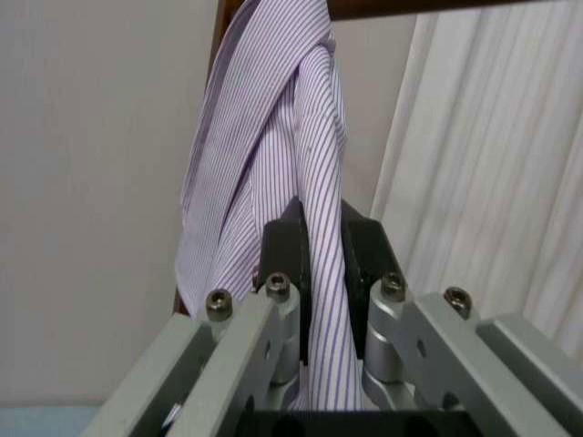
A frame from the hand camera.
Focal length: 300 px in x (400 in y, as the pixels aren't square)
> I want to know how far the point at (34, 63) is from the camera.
roughly 0.457 m
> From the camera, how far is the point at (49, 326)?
roughly 0.537 m
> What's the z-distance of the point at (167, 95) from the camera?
roughly 0.528 m
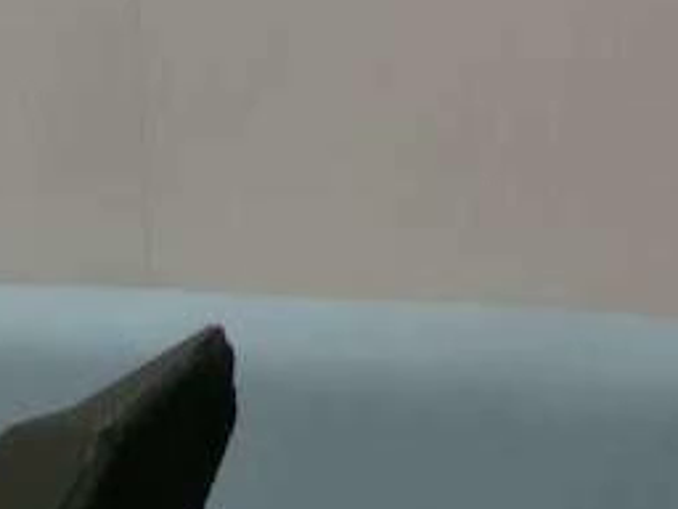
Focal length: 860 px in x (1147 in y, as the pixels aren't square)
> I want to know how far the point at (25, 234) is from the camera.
roughly 0.868 m
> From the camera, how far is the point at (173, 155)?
roughly 0.821 m
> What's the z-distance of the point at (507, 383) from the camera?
roughly 0.703 m
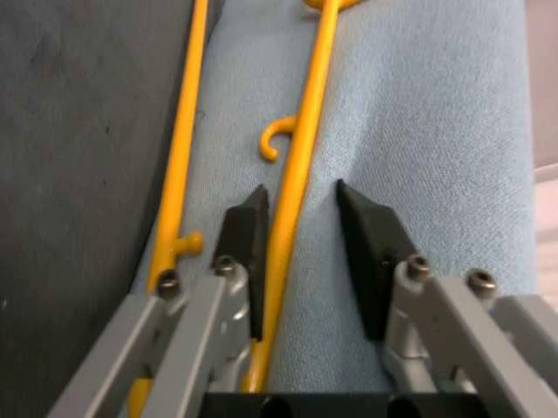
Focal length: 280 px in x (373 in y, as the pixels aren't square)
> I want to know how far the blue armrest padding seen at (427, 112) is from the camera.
roughly 0.145 m
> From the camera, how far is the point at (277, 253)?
roughly 0.130 m
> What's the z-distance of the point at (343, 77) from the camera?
roughly 0.164 m
